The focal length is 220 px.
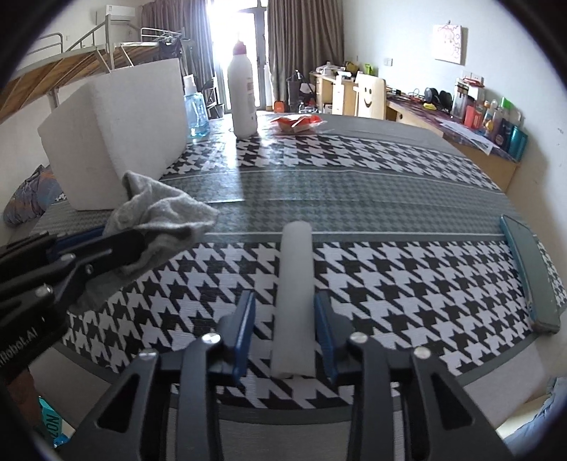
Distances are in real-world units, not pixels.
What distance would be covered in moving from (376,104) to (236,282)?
1081mm

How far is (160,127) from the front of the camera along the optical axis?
0.734 ft

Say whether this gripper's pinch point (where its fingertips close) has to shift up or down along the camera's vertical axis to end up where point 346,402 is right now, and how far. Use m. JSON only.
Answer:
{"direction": "down", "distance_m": 0.046}

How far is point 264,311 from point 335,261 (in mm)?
61

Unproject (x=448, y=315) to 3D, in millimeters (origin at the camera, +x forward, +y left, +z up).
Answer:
(113, -115, -51)

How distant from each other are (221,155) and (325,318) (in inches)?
10.58

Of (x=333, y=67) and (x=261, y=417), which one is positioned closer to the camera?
(x=261, y=417)

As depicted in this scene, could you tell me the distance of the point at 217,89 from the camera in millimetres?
2769

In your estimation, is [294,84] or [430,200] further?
[294,84]

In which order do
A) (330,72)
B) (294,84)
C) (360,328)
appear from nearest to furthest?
(360,328) < (330,72) < (294,84)

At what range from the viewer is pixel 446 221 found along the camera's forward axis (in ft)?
0.586

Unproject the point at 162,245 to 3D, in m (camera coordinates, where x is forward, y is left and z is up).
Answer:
(0.104, 0.065, -0.002)

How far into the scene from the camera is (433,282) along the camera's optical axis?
13.3 centimetres

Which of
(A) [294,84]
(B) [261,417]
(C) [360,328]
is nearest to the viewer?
(B) [261,417]

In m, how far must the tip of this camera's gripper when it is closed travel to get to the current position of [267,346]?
0.031

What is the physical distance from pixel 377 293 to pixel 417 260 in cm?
5.0

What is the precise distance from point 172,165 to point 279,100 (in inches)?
132.87

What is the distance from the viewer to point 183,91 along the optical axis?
24.7 centimetres

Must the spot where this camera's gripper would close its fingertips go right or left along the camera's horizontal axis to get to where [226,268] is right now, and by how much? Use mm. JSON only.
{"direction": "left", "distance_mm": 41}

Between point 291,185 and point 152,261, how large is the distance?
155 mm

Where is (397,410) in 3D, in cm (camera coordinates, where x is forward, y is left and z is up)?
(7.8, -6.1, -9.0)

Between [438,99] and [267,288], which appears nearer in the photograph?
[267,288]

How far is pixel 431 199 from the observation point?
0.666 feet

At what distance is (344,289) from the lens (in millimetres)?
135

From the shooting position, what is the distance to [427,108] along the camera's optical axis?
2.417 ft

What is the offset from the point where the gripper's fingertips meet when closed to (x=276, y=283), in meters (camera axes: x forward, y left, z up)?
(0.011, 0.006, 0.009)

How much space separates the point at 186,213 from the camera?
12.0cm
